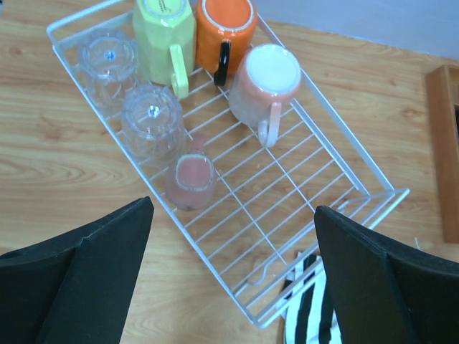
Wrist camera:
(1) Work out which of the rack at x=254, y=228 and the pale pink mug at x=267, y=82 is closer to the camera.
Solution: pale pink mug
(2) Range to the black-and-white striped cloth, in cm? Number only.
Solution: 41.7
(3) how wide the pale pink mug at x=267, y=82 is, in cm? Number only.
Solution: 7.8
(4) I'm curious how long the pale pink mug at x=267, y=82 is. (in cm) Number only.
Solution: 11.4
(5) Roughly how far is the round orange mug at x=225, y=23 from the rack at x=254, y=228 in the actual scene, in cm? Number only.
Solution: 29.6
